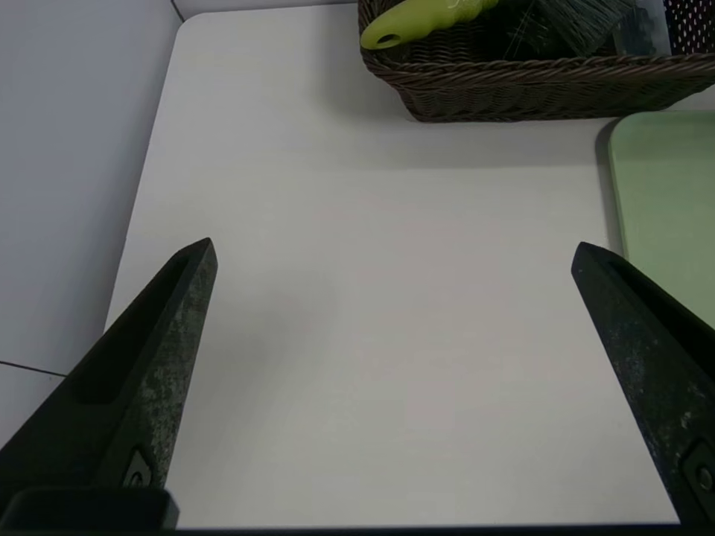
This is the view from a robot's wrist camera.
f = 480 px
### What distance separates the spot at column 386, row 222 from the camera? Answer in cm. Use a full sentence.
The spot at column 386, row 222 has a depth from the camera of 41.3 cm.

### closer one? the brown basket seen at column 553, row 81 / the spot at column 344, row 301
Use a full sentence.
Comparing the brown basket seen at column 553, row 81 with the spot at column 344, row 301, the nearer to the camera is the brown basket seen at column 553, row 81.

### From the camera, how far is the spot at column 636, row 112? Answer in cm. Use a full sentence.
The spot at column 636, row 112 appears at a camera distance of 41.2 cm.

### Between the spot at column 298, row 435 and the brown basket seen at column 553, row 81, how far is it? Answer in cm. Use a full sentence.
The estimated distance from the spot at column 298, row 435 to the brown basket seen at column 553, row 81 is 31.4 cm.

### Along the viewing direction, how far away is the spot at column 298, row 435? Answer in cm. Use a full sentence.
The depth of the spot at column 298, row 435 is 35.6 cm.

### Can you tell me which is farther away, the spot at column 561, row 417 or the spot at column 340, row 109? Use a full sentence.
Seen from the camera, of the spot at column 561, row 417 and the spot at column 340, row 109 the further one is the spot at column 340, row 109.

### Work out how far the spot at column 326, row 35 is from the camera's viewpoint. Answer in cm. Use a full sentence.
The distance from the camera to the spot at column 326, row 35 is 50.3 cm.

